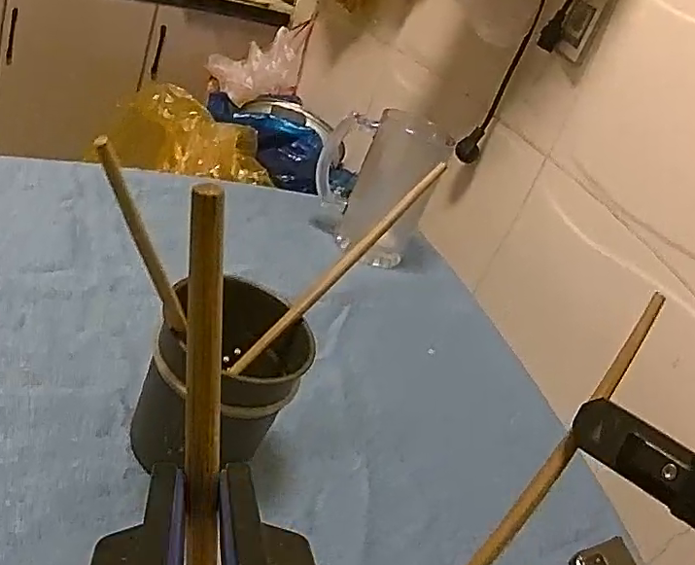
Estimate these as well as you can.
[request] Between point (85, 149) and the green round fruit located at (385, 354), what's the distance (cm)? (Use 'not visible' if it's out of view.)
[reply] not visible
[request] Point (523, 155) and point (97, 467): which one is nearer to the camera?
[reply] Should be point (97, 467).
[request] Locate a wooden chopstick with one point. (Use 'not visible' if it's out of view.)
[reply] (205, 311)
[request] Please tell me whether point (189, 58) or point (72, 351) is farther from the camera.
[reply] Point (189, 58) is the farther one.
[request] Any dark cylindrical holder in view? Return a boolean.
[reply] true
